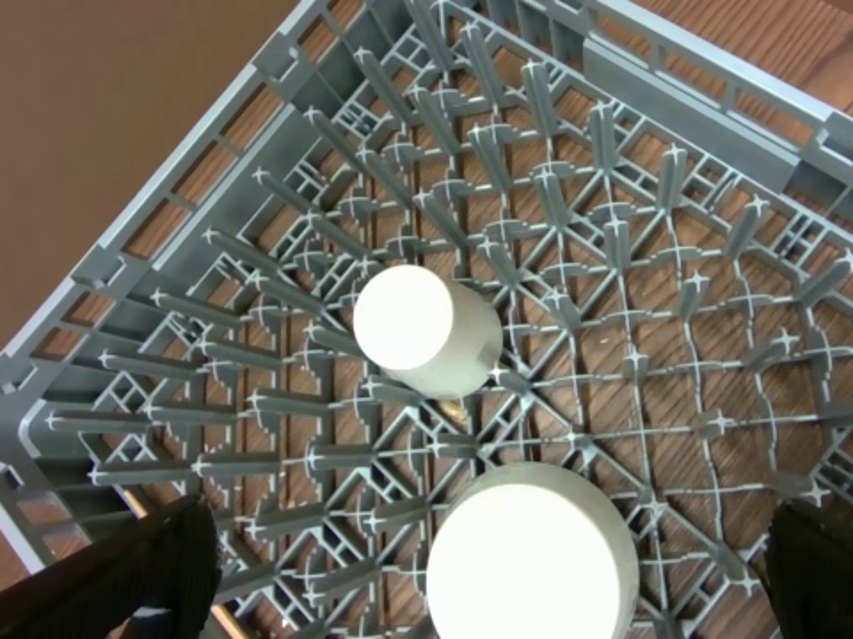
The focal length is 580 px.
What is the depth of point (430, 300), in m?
0.306
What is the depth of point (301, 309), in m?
0.414
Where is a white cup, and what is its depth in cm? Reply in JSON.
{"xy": [427, 322], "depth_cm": 30.4}
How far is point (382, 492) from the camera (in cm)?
39.0
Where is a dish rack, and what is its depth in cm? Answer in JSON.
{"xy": [773, 293], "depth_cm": 37.0}
